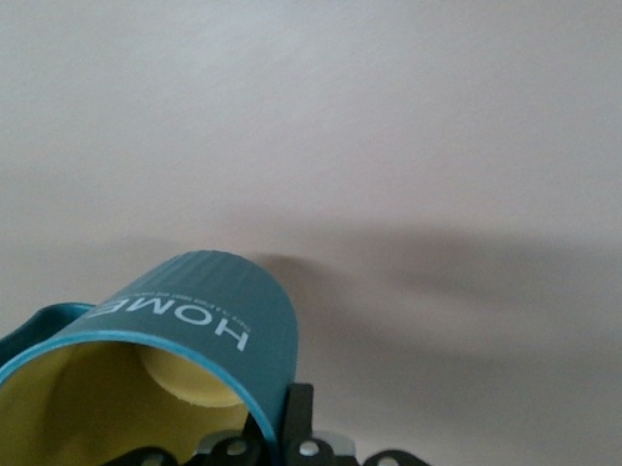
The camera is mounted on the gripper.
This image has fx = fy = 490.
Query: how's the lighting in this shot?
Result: it's fairly dim and soft, with blurry shadows across the pale background.
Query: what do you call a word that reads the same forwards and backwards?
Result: a palindrome
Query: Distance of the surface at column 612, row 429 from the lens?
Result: about 262 millimeters
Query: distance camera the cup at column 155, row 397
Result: about 200 millimeters
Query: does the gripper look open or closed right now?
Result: it's hard to tell for sure, since only part of the black gripper shows at the bottom edge.
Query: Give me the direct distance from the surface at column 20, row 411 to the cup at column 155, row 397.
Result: about 65 millimeters
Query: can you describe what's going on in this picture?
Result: a blue-teal mug with a yellow inside and white lettering is tipped so its open end faces the camera, at the lower left. black gripper parts are right by its rim at the bottom edge. the rest is a plain pale surface with soft shadows.
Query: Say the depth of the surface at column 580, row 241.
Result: about 247 millimeters
